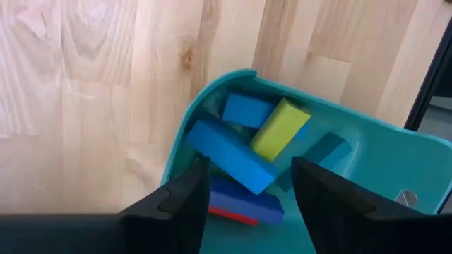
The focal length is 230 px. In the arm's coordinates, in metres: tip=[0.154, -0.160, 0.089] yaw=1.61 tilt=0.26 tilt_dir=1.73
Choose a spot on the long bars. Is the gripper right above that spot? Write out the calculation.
Long bars: at (229, 155)
Going straight down, the gripper lands at: (217, 126)
Gap right in the image ~ 0.008 m
Gap up in the image ~ -0.022 m
Image right, in the arm's axes = (cos(yaw), sin(yaw)) = (cos(1.61), sin(1.61)) = (-0.039, 0.999)
Image up, in the arm's axes = (-sin(yaw), cos(yaw)) = (-0.999, -0.039)
Move = gap right * image right + gap up * image up = 0.008 * (-0.039, 0.999) + (-0.022) * (-0.999, -0.039) = (0.022, 0.009) m
Goal = tip + move = (0.154, -0.160) + (0.022, 0.009) = (0.176, -0.151) m
Distance to move = sqrt(0.022**2 + 0.009**2) = 0.024 m
Lined up (within 0.02 m)? 0.024 >= 0.02, so no
